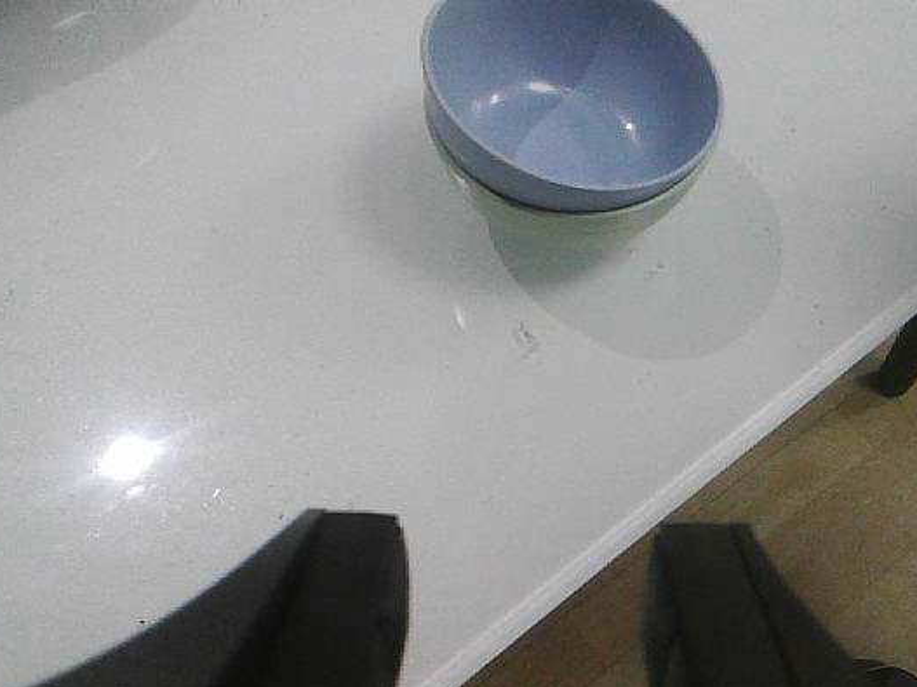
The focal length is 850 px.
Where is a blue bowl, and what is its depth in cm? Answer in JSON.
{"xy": [576, 105], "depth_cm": 43.2}
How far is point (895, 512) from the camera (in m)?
1.187
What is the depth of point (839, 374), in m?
0.389
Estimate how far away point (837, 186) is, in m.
0.438
